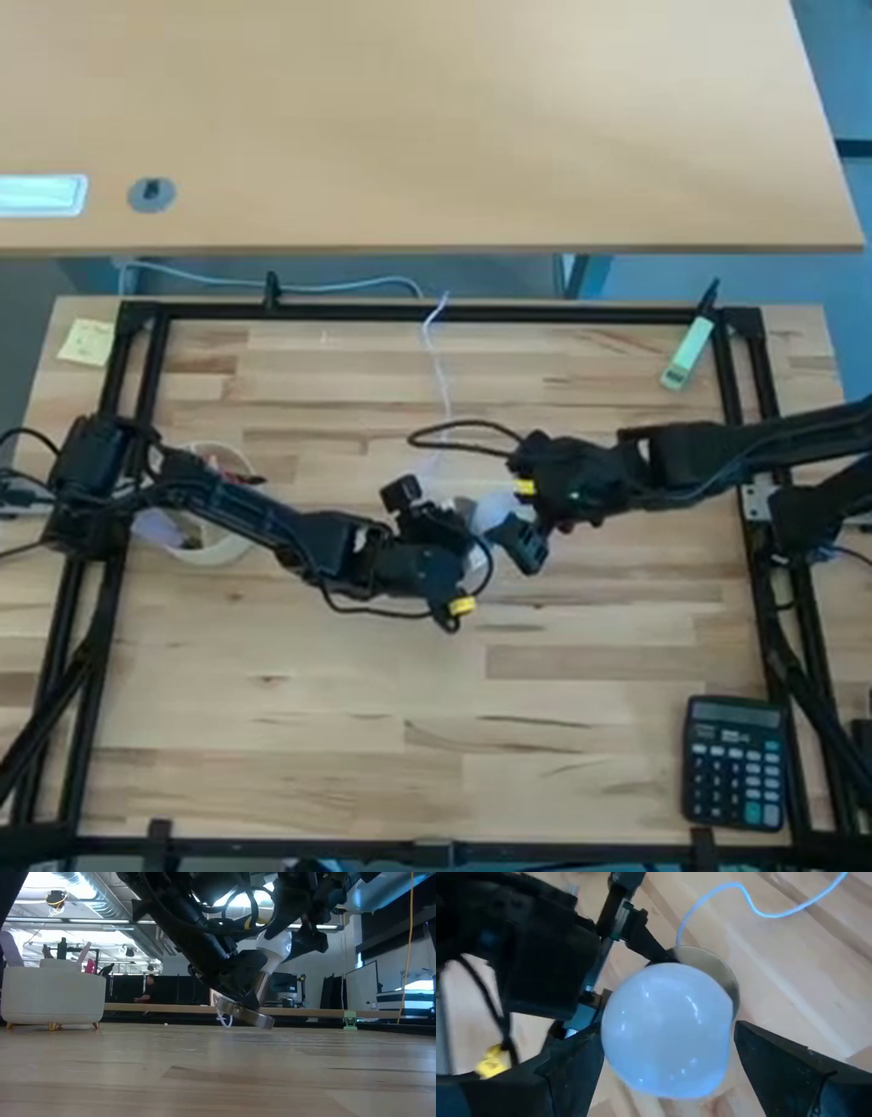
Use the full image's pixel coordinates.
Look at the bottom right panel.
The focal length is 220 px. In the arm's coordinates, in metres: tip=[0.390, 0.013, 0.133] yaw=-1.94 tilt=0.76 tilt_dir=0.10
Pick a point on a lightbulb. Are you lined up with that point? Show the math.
Lightbulb: pixel (667, 1029)
Spot straight below the gripper: (674, 1033)
Error right in the picture ≈ 0.004 m
Error up in the picture ≈ -0.002 m
Picture right, in the arm's axes = (cos(yaw), sin(yaw)) = (cos(-1.94), sin(-1.94)) = (-0.361, -0.933)
Picture up, in the arm's axes = (-sin(yaw), cos(yaw)) = (0.933, -0.361)
Move = error right × picture right + error up × picture up = 0.004 × (-0.361, -0.933) + (-0.002) × (0.933, -0.361) = (-0.003, -0.003) m
Target = tip + move = (0.390, 0.013) + (-0.003, -0.003) = (0.387, 0.010) m
Distance to move = √((-0.003)² + (-0.003)²) = 0.004 m
Lined up (within 0.02 m)? 0.004 < 0.02, so yes
